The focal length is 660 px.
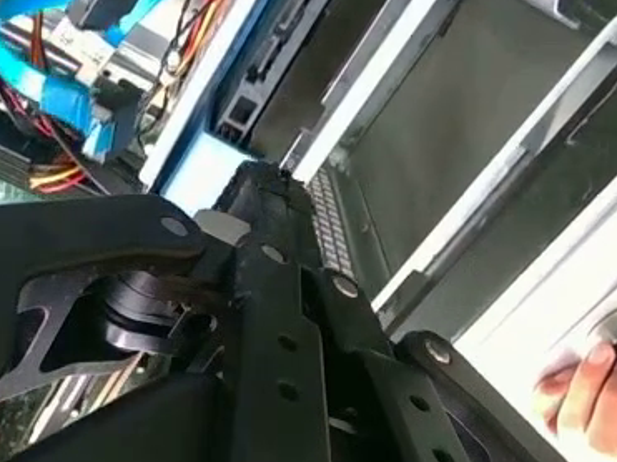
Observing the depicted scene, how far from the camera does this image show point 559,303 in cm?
42.4

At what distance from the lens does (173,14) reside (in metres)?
0.307

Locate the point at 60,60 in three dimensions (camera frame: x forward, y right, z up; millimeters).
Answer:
(270, -105, 73)

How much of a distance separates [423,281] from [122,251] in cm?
11.7

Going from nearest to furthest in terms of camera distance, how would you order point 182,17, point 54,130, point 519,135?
point 519,135 → point 54,130 → point 182,17

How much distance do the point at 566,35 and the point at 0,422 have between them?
38.7cm

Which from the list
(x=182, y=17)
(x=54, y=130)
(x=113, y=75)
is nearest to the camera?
(x=54, y=130)

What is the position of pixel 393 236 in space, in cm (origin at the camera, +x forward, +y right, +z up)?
(26.9, 3.3, -0.2)

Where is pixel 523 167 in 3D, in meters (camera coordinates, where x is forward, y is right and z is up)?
(0.181, 0.055, 0.017)

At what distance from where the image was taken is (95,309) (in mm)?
104

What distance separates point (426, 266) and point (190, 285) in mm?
103

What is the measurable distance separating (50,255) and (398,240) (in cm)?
19.0

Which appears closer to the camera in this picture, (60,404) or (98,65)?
(98,65)

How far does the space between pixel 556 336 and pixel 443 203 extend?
233mm

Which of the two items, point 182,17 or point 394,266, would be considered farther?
point 182,17

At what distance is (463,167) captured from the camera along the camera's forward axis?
242mm

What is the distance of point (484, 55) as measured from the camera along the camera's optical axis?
0.857ft

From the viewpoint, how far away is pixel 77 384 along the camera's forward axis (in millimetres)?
315

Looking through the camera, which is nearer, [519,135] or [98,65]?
[519,135]

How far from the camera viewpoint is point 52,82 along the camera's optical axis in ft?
0.493

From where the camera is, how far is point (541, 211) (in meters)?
0.183

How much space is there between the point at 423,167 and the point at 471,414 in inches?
6.72

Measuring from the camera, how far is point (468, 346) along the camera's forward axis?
434 millimetres
